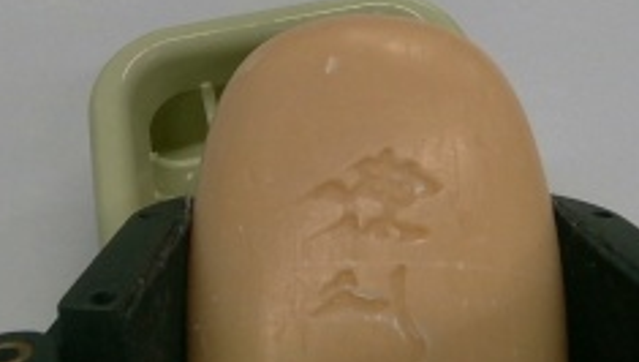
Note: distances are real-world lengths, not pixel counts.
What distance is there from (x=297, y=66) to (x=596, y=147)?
0.348ft

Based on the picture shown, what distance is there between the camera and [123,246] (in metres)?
0.079

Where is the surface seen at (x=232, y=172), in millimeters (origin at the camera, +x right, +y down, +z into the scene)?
(-12, -1, 83)

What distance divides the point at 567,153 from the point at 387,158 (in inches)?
3.83

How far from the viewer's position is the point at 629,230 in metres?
0.083

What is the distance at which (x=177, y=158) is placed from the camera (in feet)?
0.449

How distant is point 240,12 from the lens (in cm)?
18.0

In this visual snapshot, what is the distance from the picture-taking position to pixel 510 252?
0.256ft

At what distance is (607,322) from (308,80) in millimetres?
52

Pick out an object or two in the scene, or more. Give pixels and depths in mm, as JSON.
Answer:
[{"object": "smooth peach oval soap bar", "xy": [376, 287], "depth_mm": 73}]

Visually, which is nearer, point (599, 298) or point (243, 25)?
point (599, 298)

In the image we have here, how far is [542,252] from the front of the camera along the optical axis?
0.268ft

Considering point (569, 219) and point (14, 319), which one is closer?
point (569, 219)

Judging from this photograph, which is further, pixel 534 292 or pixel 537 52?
pixel 537 52

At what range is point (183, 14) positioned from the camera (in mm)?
179

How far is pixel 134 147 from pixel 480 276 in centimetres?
8.0

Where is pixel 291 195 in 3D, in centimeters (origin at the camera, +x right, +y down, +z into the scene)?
(-0.4, 0.2, 7.9)

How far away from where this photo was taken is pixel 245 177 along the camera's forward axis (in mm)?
81
